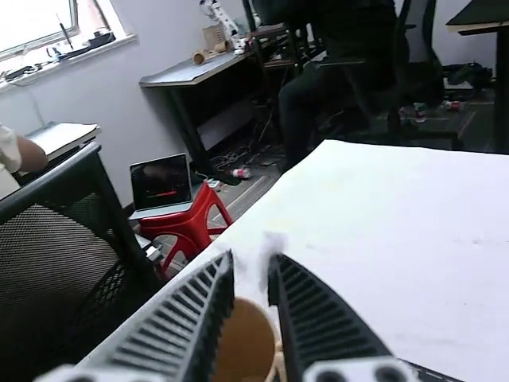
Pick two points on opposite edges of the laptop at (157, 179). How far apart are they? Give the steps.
Physical size ≈ 22.1 cm
Edge pixels: (154, 160), (164, 214)
Size in the image = √((164 − 154)² + (214 − 160)²) = 55 px
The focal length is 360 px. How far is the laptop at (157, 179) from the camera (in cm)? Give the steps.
Depth = focal length × physical size ÷ size in the image = 360 × 22.1 ÷ 55 = 144.7 cm
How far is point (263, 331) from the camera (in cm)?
22.0
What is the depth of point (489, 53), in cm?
221.8
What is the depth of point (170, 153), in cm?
238.2
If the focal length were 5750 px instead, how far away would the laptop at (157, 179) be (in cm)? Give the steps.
Depth = focal length × physical size ÷ size in the image = 5750 × 22.1 ÷ 55 = 2310.5 cm
